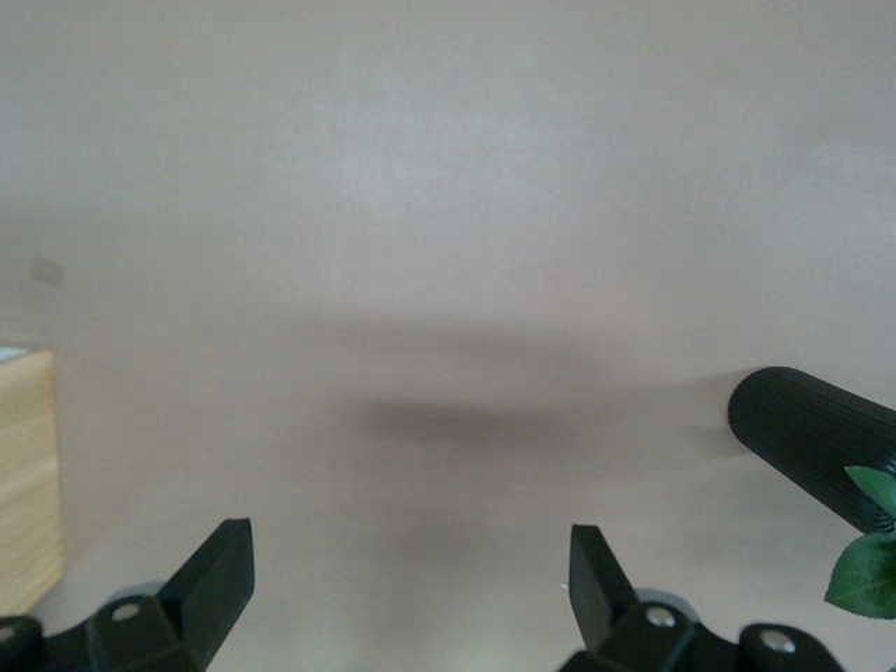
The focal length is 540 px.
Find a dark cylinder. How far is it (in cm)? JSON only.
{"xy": [809, 427], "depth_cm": 43.6}
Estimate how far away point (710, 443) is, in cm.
56.4
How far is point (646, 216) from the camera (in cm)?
51.7
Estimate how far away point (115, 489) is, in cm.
56.6
